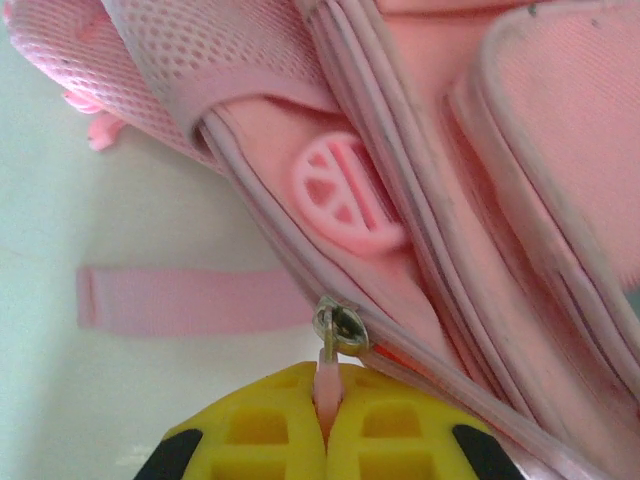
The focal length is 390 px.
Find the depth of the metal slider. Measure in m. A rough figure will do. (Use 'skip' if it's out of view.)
0.08 metres
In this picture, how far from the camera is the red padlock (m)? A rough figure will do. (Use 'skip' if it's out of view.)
skip
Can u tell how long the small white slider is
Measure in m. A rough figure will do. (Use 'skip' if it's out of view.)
skip
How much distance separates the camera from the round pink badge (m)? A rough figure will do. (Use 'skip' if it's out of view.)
0.09 metres
